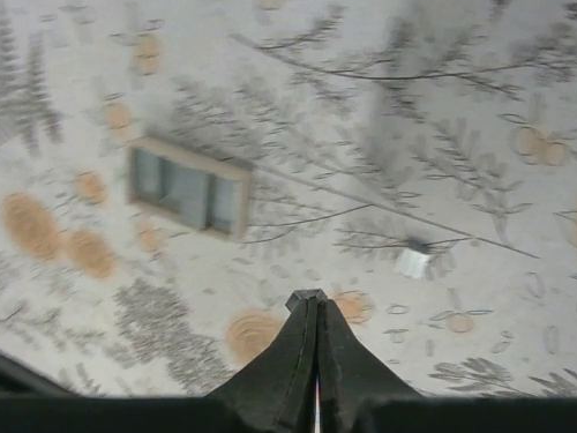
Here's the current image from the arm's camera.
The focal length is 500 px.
[request] How far from the camera would you say the spot at pixel <339, 119> is in meters? Number only.
[reply] 0.188
[request] closest to cam between the spot at pixel <202, 163> and the spot at pixel <451, 102>?
[reply] spot at pixel <451, 102>
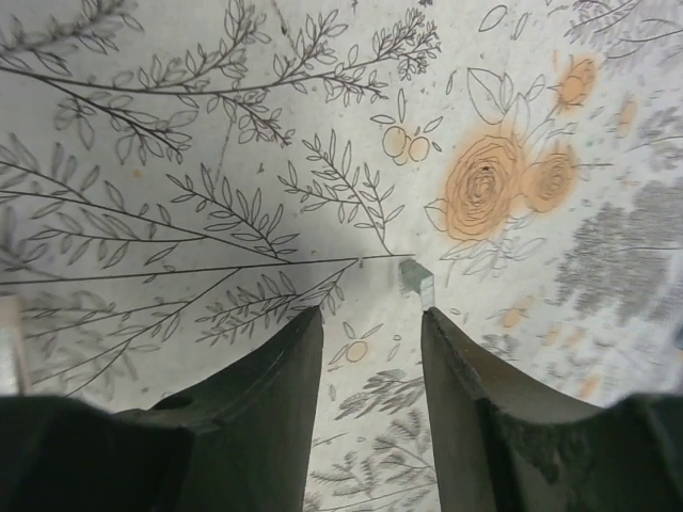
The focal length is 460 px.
[request] How far from the camera would you say the spot at pixel <85, 269> is in meters? Number only.
[reply] 0.112
[request] closest to cam between the spot at pixel <581, 96> and the spot at pixel <81, 98>?
[reply] spot at pixel <81, 98>
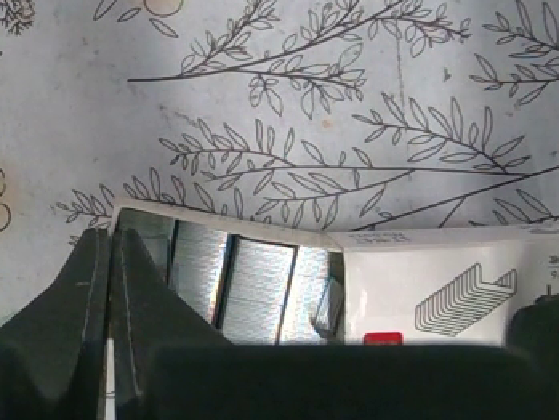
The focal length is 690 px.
[request] How far from the camera would you say the spot at pixel <61, 295> is in meters? Number only.
[reply] 0.099
[request] closest to cam between the spot at pixel <53, 233> and the spot at pixel <519, 220>?
[reply] spot at pixel <53, 233>
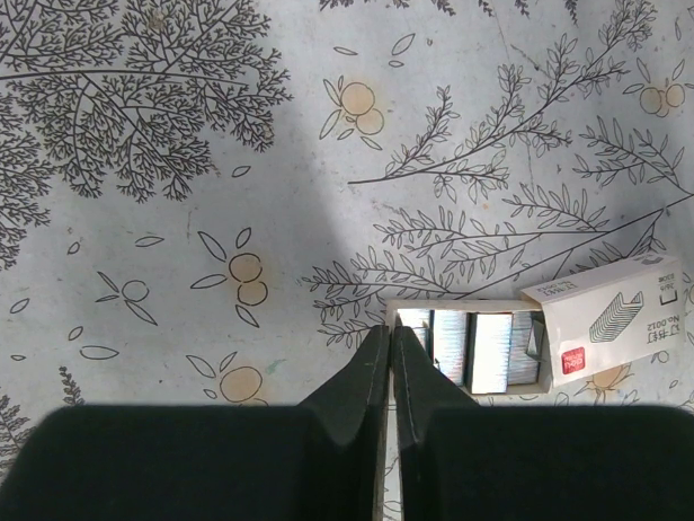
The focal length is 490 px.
[request] How far from the camera would you say the spot at pixel <290, 252> is in meters? Number only.
[reply] 0.151
[request] closest to cam between the spot at pixel <177, 290> and the spot at pixel <684, 435>?
[reply] spot at pixel <684, 435>
